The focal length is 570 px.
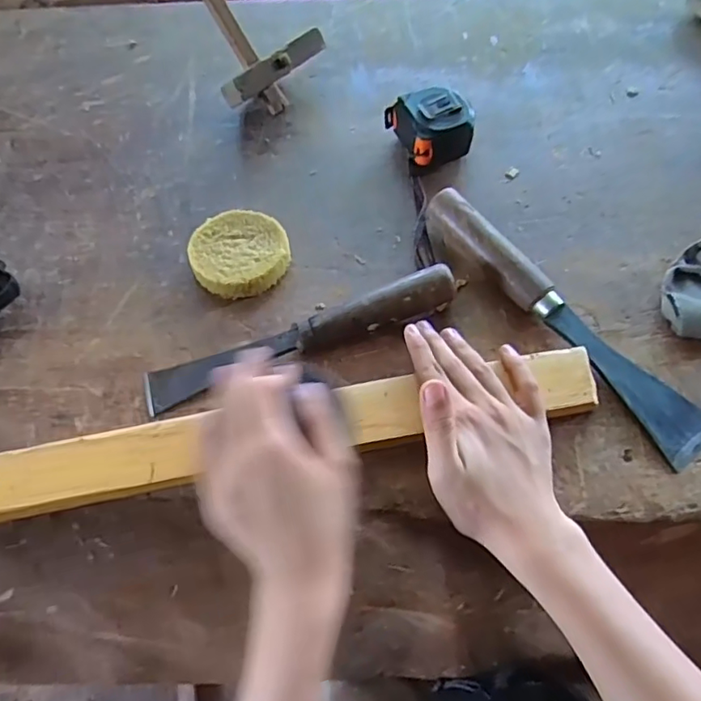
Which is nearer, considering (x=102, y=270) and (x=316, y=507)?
(x=316, y=507)

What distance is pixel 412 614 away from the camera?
1.398ft

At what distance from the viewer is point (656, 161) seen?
0.50 metres

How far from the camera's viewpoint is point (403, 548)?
388 millimetres

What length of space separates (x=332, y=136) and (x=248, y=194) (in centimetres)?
9.9

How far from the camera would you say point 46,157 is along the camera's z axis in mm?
524

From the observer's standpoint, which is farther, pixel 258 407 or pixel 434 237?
pixel 434 237

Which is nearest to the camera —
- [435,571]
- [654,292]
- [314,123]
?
[435,571]

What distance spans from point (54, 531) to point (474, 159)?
1.455 ft

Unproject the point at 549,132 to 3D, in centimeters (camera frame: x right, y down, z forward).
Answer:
(18.0, -19.8, 51.5)

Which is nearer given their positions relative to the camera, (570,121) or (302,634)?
(302,634)

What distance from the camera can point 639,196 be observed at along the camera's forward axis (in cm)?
48.1

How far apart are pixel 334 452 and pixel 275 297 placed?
16.0 centimetres

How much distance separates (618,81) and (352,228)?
0.30 metres

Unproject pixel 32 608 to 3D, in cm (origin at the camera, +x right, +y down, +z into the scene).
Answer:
(-23.2, 18.8, 41.4)

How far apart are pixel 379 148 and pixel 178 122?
19.3 cm

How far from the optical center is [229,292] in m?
0.44

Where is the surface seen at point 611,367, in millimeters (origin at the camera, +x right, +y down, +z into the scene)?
(182, 12, 397)

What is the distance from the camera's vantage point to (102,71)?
572 mm

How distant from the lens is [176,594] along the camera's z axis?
415 millimetres

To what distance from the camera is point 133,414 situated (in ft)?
1.34

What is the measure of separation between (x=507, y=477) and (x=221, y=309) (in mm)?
248

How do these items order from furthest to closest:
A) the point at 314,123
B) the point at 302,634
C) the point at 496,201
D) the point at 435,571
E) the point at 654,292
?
the point at 314,123, the point at 496,201, the point at 654,292, the point at 435,571, the point at 302,634
